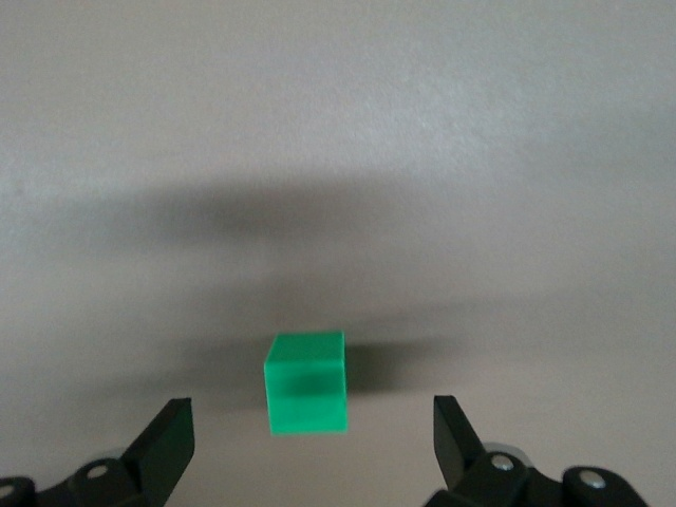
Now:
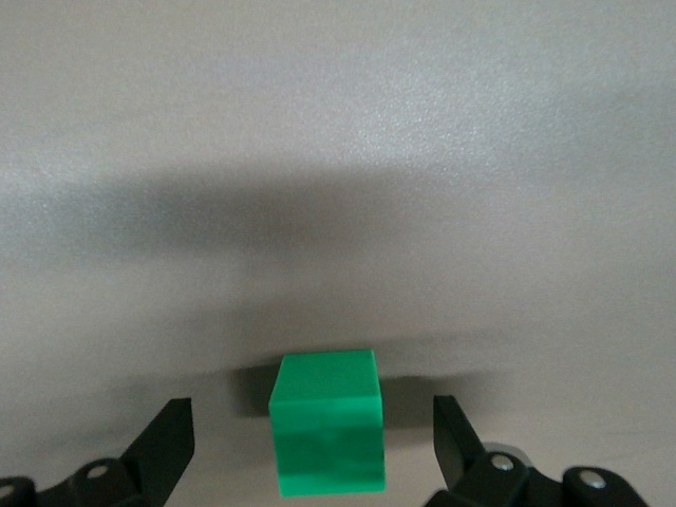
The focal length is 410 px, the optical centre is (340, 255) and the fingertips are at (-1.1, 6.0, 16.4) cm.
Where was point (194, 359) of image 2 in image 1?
[194, 331]
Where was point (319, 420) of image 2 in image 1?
[300, 377]
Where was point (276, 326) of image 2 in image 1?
[265, 304]
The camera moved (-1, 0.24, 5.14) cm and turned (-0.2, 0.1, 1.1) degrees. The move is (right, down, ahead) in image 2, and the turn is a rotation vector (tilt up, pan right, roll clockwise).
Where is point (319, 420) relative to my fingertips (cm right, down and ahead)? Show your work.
Match in image 1: (300, 377)
Lens distortion: small
Corrected for the turn = (300, 377) rotated by (0.2, -0.1, -1.1) degrees = (302, 376)
Disparity in y = 376 - 420 = -44 px
Pixels from centre = 376 - 255 = 121 px
Depth = (focal length × move down - pixels from centre × move ahead) / disparity = (410 × 0.24 - 121 × 5.14) / (-44) = (98.4 - 621.94) / (-44) = -523.54 / (-44) = 11.9 cm
Right of the camera = (x - centre x) × depth / focal length = (319 - 340) × 11.9 / 410 = -0.6 cm
Down from the camera = (y - centre y) × depth / focal length = (420 - 255) × 11.9 / 410 = 4.8 cm
Offset = (right, down, depth) - fingertips = (-0.6, 4.8, 11.9) - (-1.1, 6.0, 16.4) = (0.5, -1.2, -4.5) cm
Between the fingers? maybe
